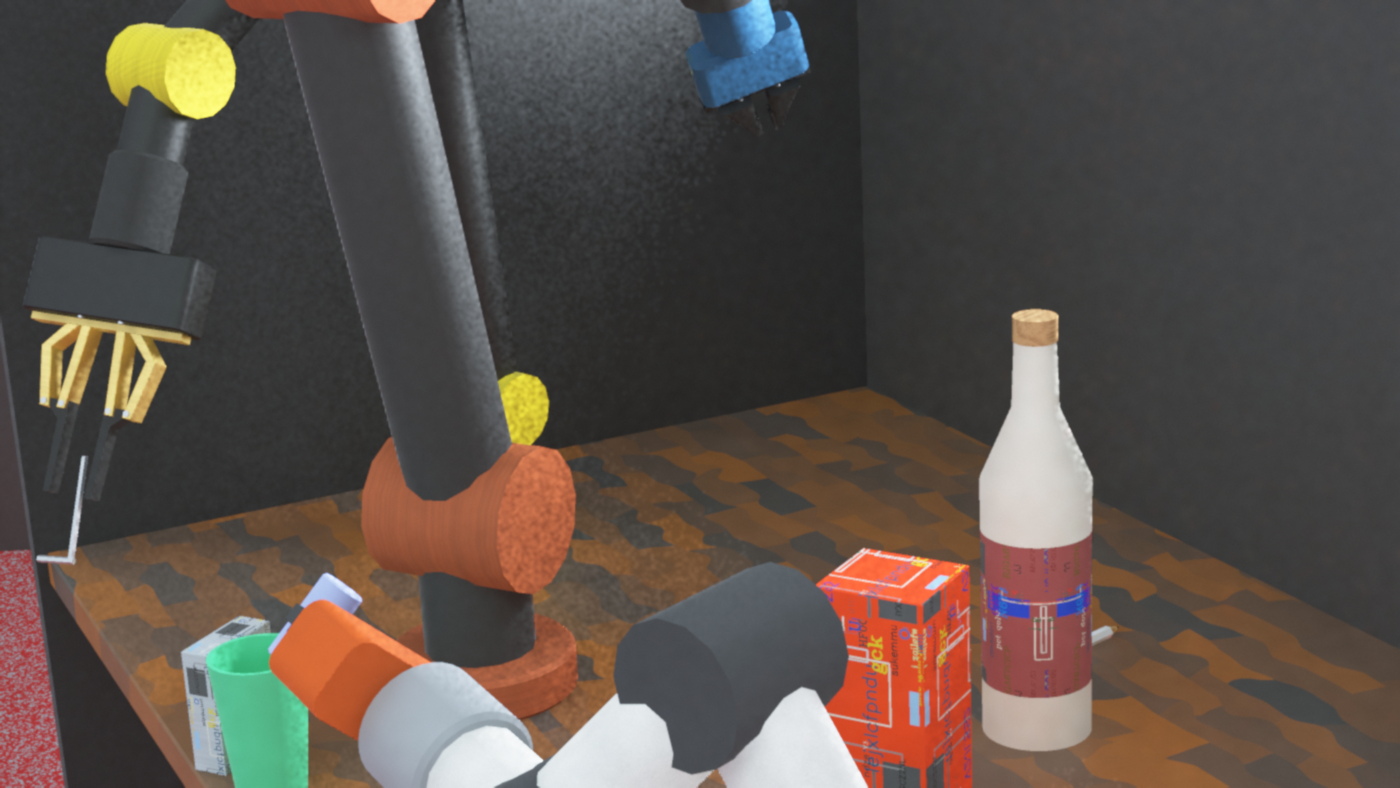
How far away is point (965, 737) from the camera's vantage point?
148.0 centimetres

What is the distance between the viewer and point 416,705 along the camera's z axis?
1206mm

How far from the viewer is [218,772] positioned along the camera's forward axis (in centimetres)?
166.5

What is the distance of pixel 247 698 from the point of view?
157.6 cm

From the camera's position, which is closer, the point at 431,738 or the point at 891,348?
the point at 431,738

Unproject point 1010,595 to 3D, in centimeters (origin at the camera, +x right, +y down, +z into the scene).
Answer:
(21.0, 13.6, 161.2)

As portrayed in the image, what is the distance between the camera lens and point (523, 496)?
1.69 metres

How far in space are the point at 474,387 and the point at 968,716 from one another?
421mm

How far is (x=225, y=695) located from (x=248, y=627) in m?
0.10

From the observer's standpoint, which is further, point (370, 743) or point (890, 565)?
point (890, 565)

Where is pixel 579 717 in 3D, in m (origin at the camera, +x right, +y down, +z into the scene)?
(-0.087, 0.234, 1.726)

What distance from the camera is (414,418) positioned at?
165.6 cm

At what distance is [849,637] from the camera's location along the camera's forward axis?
4.693 feet

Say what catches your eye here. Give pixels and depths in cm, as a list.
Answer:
- bottle [1036,560]: 159.7 cm

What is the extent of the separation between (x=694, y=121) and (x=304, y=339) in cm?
42.8

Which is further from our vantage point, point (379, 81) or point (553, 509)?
point (553, 509)

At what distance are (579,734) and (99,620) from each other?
2.997 feet

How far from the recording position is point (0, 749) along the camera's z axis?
12.294 ft
